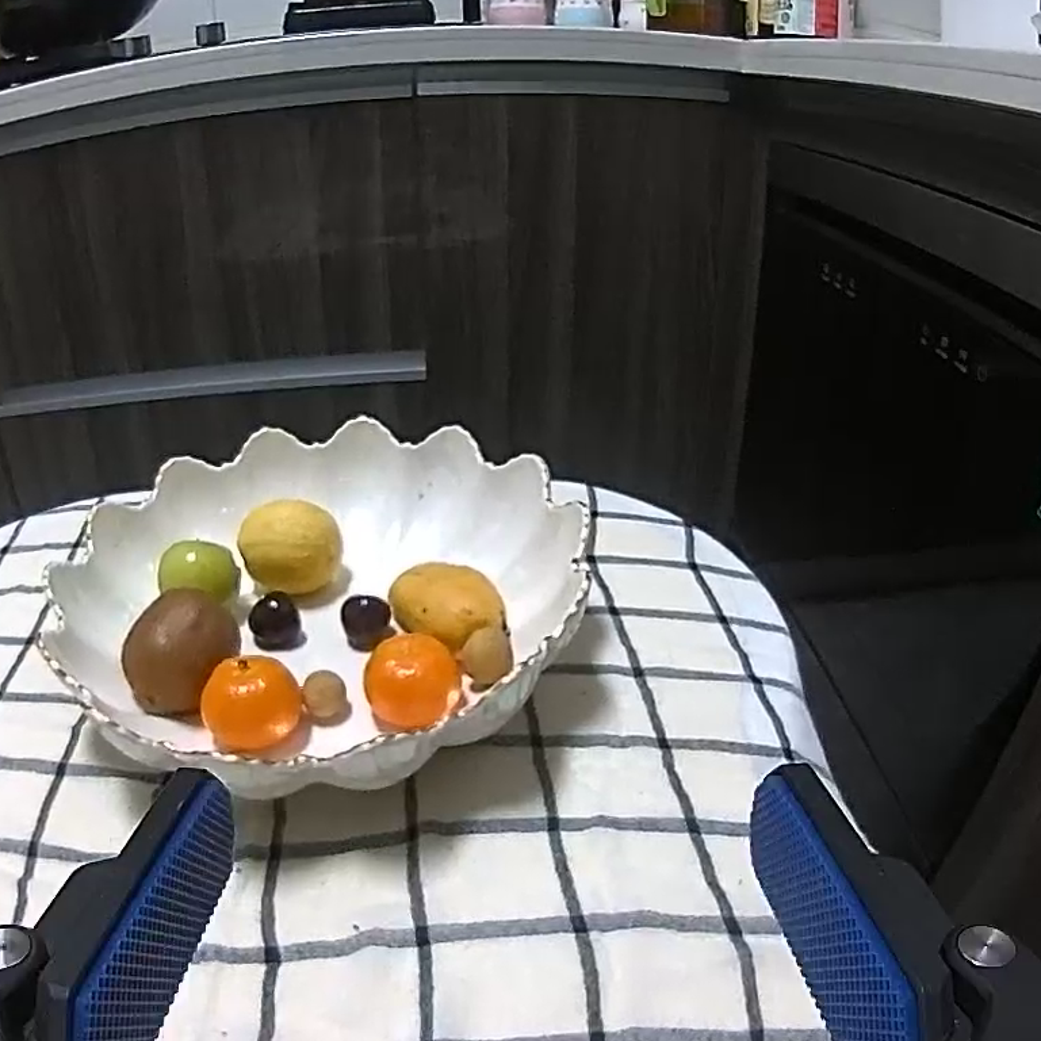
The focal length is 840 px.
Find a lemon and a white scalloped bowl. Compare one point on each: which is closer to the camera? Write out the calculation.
Lemon: at (287, 544), depth ≈ 45.3 cm
White scalloped bowl: at (397, 464), depth ≈ 52.7 cm
Compare the depths: 45.3 < 52.7
Closer: lemon
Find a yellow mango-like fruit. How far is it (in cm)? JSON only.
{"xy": [448, 600], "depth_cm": 41.9}
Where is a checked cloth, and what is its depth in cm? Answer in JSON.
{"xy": [478, 973], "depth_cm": 28.9}
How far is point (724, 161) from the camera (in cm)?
87.9
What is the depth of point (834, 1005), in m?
0.082
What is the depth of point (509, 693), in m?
0.338
